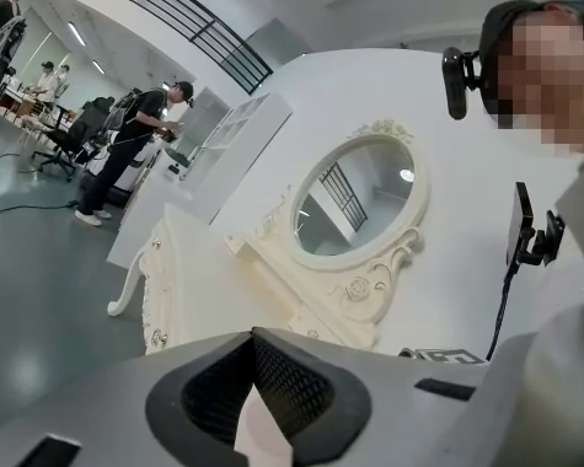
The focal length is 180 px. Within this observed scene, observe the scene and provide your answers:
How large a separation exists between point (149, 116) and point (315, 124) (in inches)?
52.89

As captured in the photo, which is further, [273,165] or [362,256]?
[273,165]

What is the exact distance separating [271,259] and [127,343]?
2.908 feet

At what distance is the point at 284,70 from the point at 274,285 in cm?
349.6

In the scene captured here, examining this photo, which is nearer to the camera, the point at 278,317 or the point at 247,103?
the point at 278,317

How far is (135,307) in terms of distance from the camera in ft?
2.791

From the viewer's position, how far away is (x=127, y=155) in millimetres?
1161

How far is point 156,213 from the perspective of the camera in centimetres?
111.8

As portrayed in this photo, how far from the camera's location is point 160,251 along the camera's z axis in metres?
0.516

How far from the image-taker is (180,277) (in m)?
0.335

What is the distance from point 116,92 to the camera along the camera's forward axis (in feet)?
9.381

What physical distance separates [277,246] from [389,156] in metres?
0.595

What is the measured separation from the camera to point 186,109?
2.457 meters

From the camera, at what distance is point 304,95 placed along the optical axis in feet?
5.070

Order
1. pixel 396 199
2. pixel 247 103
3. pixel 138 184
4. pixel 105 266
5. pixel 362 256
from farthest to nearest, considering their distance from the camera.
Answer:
pixel 138 184
pixel 247 103
pixel 105 266
pixel 396 199
pixel 362 256

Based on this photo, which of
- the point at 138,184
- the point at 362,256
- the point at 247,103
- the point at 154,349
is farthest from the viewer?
the point at 138,184

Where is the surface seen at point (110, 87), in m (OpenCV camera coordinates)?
(-4.630, -4.057, 2.703)

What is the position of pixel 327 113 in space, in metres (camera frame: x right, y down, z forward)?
(0.267, -0.812, 1.157)

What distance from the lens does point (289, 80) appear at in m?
2.089

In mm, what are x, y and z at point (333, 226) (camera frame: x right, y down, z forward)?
(164, -26, 731)

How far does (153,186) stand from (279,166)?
89.6cm

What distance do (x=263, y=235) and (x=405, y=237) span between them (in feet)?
1.922

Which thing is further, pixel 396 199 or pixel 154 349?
pixel 396 199
